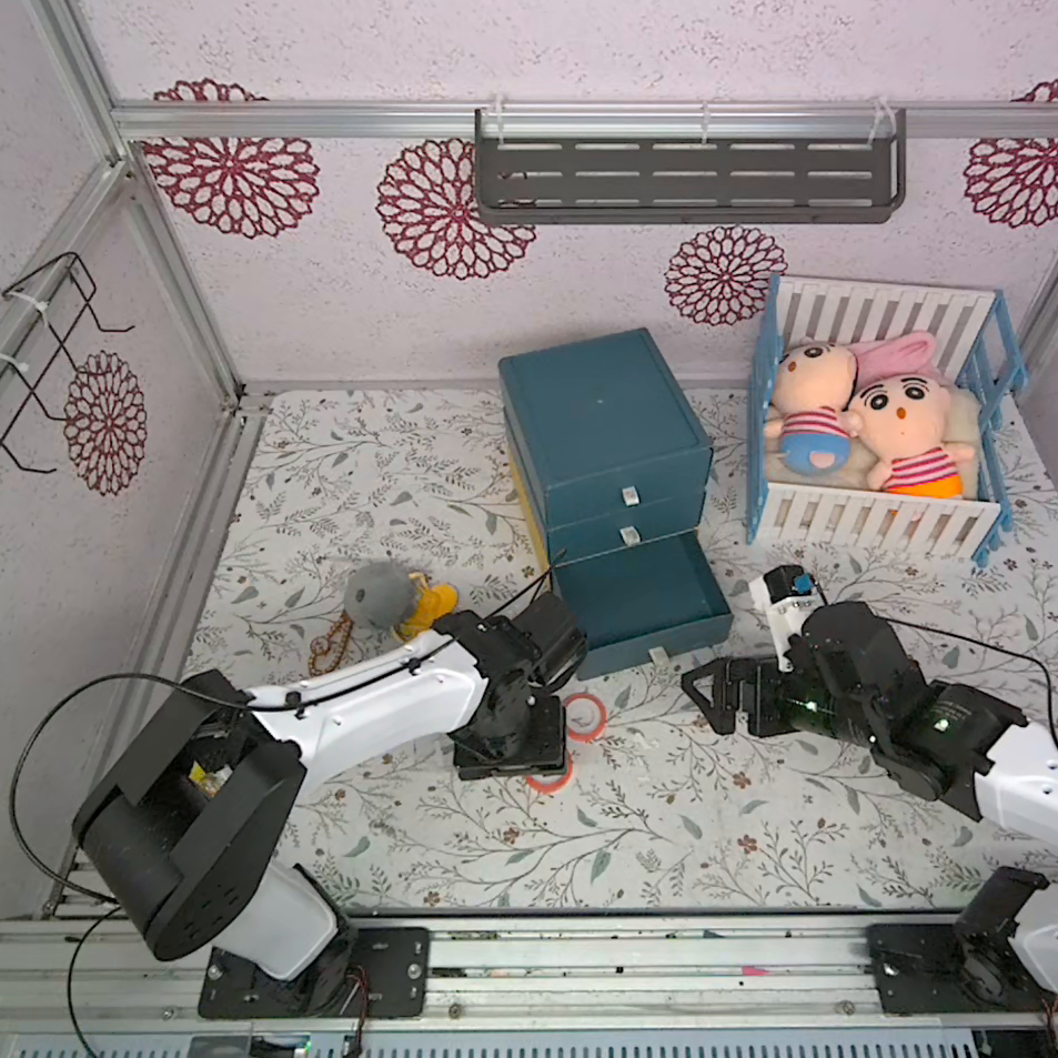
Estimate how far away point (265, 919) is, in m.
0.56
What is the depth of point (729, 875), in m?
0.81
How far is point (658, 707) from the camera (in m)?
0.93
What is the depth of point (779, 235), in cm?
110.8
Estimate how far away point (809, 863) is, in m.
0.82
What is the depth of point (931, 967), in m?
0.75
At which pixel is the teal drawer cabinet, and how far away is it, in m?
(614, 453), 0.869 m
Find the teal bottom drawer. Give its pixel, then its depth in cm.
(663, 581), 102.2 cm
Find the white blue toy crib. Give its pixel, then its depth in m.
(975, 338), 1.103 m
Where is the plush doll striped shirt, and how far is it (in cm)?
(900, 420), 100.7 cm
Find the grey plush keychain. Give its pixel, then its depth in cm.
(379, 596), 92.9 cm
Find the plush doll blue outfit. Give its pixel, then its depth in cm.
(815, 384), 104.7 cm
